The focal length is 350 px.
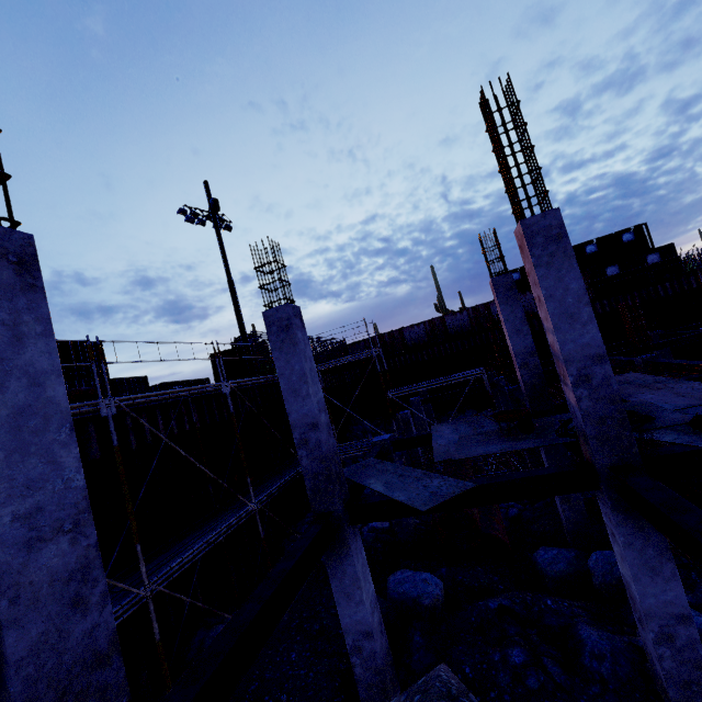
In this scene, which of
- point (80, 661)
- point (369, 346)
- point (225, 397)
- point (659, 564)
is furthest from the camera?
point (369, 346)

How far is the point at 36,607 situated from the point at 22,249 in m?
2.50

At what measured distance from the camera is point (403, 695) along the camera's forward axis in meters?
4.62

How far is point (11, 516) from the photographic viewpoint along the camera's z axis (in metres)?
2.21

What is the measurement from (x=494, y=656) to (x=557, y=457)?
5293 millimetres

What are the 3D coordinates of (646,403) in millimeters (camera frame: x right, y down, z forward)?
(6655, 1173, 7902)

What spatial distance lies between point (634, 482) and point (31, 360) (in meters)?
6.81

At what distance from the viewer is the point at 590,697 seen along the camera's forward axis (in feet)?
20.1

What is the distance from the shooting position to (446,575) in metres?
9.85

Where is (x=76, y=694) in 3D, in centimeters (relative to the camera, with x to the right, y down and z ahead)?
(-177, 222, 227)

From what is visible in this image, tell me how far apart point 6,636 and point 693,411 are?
982cm

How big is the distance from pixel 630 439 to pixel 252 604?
586 centimetres

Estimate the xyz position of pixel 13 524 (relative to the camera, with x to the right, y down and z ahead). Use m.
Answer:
(-2.12, 1.09, 2.21)

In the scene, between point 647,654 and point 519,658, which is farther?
point 519,658

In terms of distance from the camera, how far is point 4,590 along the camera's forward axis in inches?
82.3

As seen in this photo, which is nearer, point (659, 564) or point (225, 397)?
point (659, 564)

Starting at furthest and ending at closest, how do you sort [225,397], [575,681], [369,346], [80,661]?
[369,346]
[225,397]
[575,681]
[80,661]

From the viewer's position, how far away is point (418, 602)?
28.0 feet

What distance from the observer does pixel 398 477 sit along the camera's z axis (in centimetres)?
761

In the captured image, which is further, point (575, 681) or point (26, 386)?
point (575, 681)

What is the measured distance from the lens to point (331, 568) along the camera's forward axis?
6.78 m

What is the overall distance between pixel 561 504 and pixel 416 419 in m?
11.3

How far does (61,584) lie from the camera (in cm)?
236
